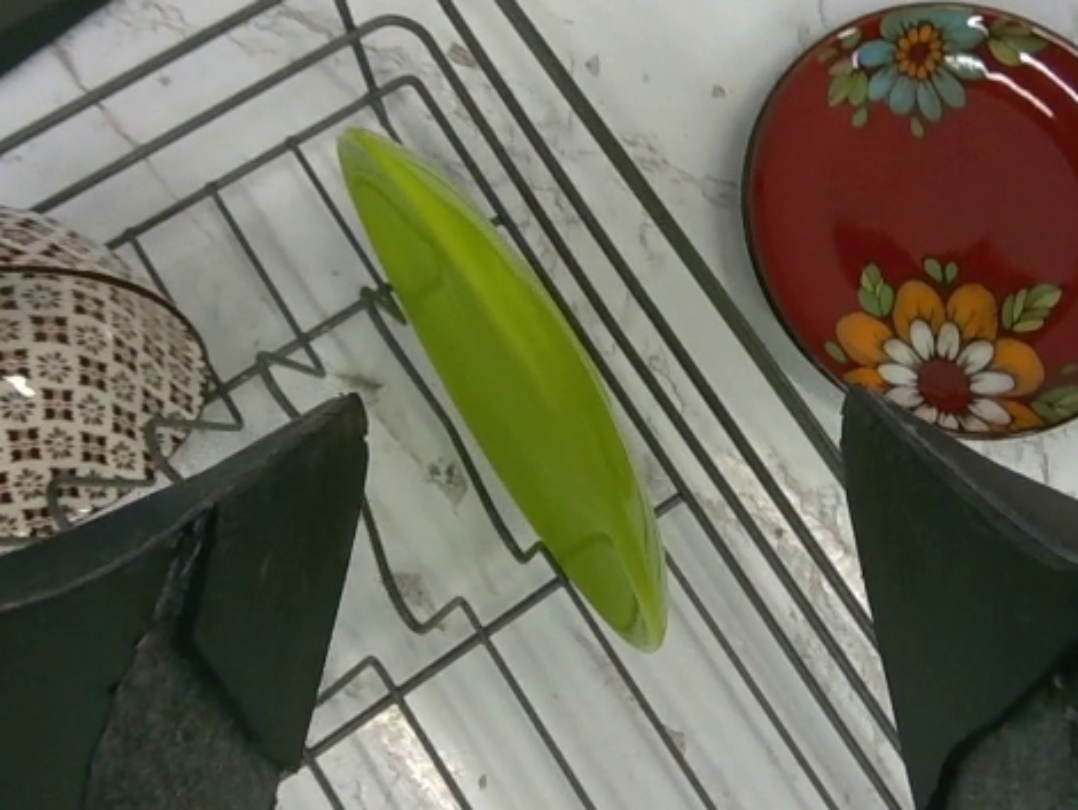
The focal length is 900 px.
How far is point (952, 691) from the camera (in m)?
0.10
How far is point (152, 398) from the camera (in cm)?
26.7
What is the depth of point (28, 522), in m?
0.26
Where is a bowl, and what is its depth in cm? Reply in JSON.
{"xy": [14, 379], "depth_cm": 27.0}
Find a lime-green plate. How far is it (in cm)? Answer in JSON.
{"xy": [524, 386], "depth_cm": 16.8}
